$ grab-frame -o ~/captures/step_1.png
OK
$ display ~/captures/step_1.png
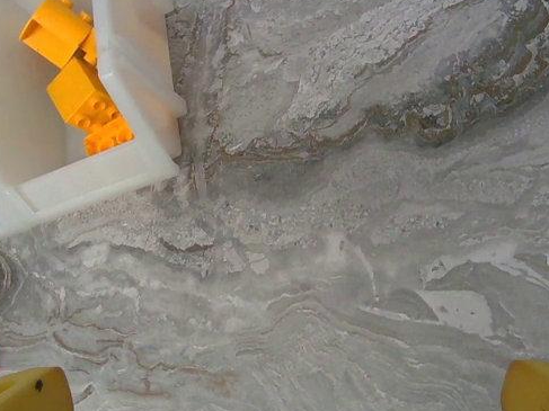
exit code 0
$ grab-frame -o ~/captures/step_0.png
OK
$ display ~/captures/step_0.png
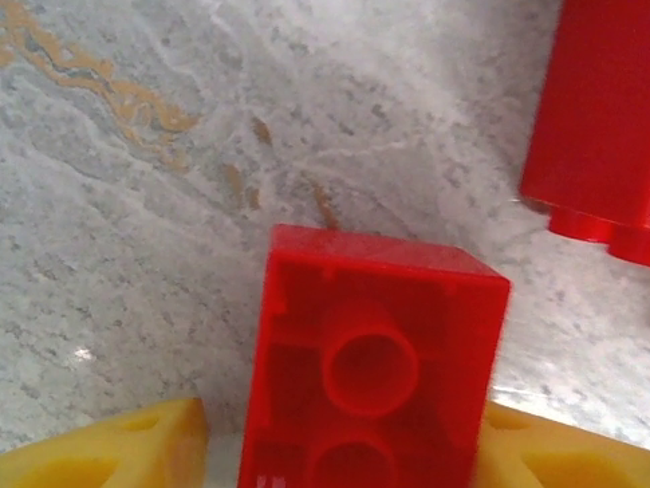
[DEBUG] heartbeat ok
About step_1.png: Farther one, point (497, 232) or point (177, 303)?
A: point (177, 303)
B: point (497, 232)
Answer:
A
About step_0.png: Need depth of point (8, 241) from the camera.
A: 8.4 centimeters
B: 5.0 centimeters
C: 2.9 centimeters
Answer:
A
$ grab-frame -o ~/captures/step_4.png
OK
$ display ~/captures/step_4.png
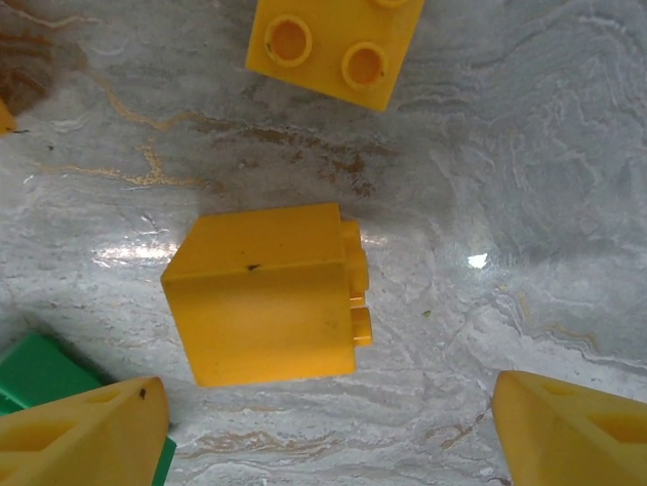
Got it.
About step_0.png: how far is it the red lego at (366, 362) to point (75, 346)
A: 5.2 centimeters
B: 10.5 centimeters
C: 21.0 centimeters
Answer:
A
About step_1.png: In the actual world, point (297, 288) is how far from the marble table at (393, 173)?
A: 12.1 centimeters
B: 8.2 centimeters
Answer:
B
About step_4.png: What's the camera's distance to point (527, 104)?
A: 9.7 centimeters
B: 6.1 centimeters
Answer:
A
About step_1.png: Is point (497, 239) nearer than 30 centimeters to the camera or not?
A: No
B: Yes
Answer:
B
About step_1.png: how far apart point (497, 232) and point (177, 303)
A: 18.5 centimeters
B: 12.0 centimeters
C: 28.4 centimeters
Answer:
A
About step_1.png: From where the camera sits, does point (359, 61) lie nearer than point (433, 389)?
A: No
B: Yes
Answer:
A
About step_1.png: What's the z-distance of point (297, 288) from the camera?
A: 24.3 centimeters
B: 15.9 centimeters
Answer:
A
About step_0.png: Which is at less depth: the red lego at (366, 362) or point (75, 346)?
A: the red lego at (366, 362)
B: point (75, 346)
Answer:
A
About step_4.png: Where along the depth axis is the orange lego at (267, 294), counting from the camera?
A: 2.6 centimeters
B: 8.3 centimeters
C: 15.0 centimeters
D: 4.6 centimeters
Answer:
B
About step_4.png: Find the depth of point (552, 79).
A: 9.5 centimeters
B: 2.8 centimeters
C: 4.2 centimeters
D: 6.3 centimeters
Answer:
A
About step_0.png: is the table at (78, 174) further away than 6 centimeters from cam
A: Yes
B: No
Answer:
A
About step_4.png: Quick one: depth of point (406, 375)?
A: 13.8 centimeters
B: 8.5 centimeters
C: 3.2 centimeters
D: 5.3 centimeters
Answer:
A
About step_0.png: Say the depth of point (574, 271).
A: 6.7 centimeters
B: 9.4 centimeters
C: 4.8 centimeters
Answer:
B
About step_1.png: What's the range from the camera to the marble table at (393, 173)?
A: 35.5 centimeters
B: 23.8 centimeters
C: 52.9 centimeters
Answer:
B
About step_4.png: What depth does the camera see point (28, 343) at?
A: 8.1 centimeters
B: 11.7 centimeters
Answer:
B
